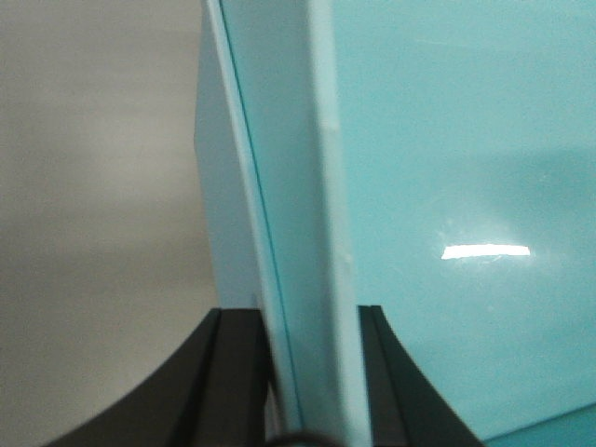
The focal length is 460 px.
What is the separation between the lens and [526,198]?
22.0 centimetres

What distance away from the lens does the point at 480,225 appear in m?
0.207

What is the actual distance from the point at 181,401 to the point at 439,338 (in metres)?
0.148

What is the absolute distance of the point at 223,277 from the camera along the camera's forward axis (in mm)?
211

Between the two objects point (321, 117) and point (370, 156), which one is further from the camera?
point (370, 156)

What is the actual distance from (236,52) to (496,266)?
0.507 ft

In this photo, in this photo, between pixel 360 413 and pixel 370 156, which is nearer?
pixel 360 413

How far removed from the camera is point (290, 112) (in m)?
0.087

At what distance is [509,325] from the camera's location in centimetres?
20.7

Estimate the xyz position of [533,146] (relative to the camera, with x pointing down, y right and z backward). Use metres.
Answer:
(-0.028, 0.120, -0.227)

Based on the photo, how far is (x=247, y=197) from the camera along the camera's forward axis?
0.110 m

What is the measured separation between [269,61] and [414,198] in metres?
0.118

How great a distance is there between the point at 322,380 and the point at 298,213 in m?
0.030

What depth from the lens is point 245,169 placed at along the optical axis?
4.32 inches

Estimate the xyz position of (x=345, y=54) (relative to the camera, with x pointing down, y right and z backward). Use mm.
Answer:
(-59, 23, -184)

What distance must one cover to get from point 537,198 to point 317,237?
185 millimetres

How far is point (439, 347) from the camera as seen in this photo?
19.2cm

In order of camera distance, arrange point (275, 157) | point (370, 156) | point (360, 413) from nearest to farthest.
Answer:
point (360, 413) → point (275, 157) → point (370, 156)

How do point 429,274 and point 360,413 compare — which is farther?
point 429,274

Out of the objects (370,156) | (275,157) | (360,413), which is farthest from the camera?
(370,156)

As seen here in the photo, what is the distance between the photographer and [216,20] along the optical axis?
0.395ft

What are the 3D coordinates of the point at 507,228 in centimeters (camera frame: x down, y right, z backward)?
(1.2, 10.1, -21.4)

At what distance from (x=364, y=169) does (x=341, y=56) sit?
45 mm
